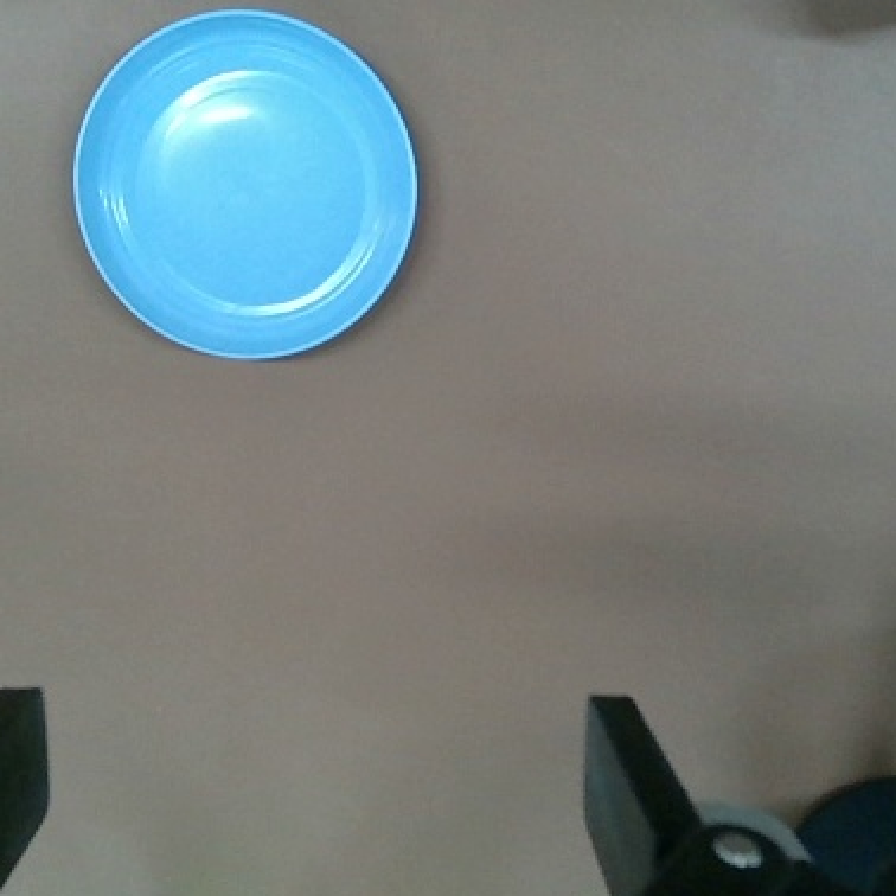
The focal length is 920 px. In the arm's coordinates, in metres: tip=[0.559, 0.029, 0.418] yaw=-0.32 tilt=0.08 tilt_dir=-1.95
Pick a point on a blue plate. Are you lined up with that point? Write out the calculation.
Blue plate: at (242, 181)
Going straight down, the gripper lands at: (364, 347)
Offset right in the picture ≈ -0.071 m
Offset up in the picture ≈ 0.103 m
Picture right, in the arm's axes = (cos(yaw), sin(yaw)) = (cos(-0.32), sin(-0.32)) = (0.949, -0.315)
Picture up, in the arm's axes = (-sin(yaw), cos(yaw)) = (0.315, 0.949)
Move = offset right * picture right + offset up * picture up = -0.071 * (0.949, -0.315) + 0.103 * (0.315, 0.949) = (-0.035, 0.120) m
Target = tip + move = (0.559, 0.029) + (-0.035, 0.120) = (0.524, 0.149) m
Length of the move = sqrt((-0.035)^2 + 0.120^2) = 0.125 m
Lined up (within 0.02 m)? 0.125 >= 0.02, so no
